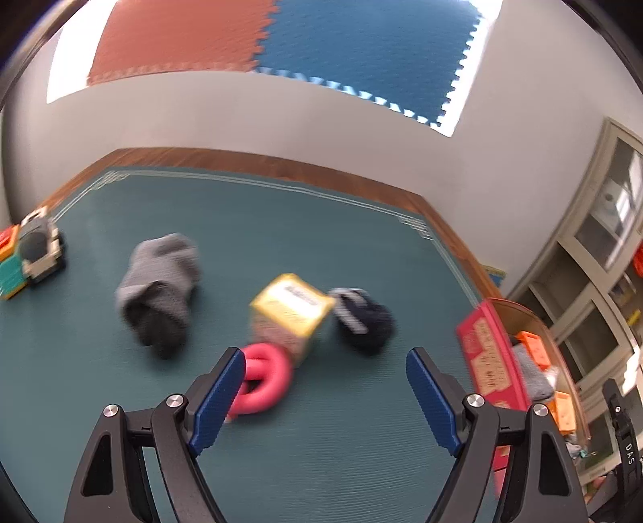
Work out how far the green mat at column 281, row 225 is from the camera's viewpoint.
34.9 cm.
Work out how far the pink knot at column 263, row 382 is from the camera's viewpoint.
16.2 cm.
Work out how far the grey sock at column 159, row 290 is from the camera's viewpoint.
15.3 cm.
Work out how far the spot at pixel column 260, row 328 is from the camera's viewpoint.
18.2 cm.
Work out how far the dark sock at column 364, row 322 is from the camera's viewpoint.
19.3 cm.
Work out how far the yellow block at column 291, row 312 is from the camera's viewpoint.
17.3 cm.
